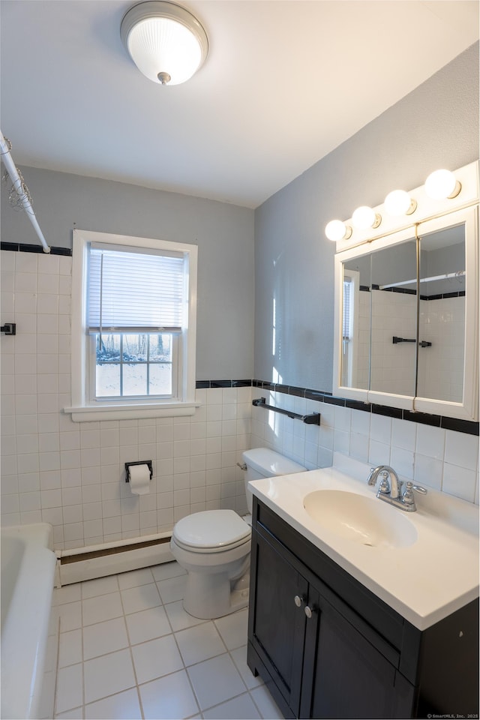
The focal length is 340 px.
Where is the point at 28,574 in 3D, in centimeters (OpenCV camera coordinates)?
(-104, 105, 165)

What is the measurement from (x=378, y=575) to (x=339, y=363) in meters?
0.96

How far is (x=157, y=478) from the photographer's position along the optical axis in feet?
7.62

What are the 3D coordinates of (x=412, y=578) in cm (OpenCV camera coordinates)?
(46, 58, 89)

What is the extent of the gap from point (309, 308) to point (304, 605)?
1402mm

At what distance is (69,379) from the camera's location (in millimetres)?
2072

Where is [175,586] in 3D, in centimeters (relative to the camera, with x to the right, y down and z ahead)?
(-39, 139, 207)

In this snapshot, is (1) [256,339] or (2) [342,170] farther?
(1) [256,339]

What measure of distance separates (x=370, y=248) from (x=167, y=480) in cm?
192

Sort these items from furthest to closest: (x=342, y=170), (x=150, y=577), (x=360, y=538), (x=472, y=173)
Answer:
(x=150, y=577) > (x=342, y=170) > (x=360, y=538) > (x=472, y=173)

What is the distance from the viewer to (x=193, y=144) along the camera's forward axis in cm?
176

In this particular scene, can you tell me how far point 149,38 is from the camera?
42.7 inches

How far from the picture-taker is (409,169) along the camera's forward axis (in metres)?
1.36

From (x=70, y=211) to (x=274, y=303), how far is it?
1391mm

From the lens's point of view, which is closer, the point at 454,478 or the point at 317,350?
the point at 454,478

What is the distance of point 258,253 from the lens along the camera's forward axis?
8.19 feet

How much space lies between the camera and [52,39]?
3.80 ft

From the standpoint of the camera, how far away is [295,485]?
4.80 ft

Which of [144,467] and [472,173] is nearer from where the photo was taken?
[472,173]

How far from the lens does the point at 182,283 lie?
7.85 ft

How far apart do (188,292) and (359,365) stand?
4.31 feet

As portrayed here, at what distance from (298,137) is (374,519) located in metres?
1.79

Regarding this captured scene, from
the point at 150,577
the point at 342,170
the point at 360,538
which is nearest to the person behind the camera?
the point at 360,538
